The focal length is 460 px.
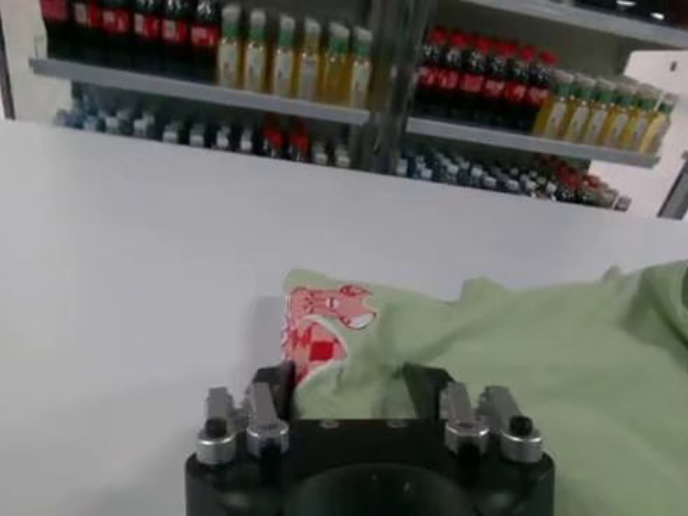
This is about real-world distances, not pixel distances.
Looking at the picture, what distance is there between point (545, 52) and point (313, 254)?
1.338m

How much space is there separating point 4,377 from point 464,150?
1646 mm

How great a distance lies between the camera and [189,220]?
37.2 centimetres

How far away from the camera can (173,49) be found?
1.195 metres

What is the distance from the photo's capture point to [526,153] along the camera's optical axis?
1.732m

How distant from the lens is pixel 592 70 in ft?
5.674

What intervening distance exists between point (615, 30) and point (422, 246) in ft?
4.250

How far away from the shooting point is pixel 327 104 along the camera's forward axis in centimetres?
130.1

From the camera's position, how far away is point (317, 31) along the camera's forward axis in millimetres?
1241

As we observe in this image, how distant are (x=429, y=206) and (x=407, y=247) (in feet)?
0.367

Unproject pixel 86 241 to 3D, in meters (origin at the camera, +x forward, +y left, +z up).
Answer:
(0.315, 0.180, 0.011)

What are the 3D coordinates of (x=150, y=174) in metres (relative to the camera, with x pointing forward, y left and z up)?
(0.434, 0.185, 0.079)

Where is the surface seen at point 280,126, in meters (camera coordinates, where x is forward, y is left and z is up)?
(1.438, 0.198, 0.407)

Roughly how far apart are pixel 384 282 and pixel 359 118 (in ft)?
3.436

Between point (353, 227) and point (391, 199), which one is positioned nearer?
point (353, 227)

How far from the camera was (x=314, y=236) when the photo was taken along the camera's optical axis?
15.52 inches

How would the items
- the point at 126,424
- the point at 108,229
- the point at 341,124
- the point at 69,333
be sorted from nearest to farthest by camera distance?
the point at 126,424 → the point at 69,333 → the point at 108,229 → the point at 341,124

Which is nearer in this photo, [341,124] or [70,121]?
[70,121]

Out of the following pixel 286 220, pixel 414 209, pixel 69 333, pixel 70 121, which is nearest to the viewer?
pixel 69 333

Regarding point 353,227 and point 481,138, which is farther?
point 481,138

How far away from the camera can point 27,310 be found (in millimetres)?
246

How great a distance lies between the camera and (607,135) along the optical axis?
4.866ft

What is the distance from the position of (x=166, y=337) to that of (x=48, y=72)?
1.231 metres
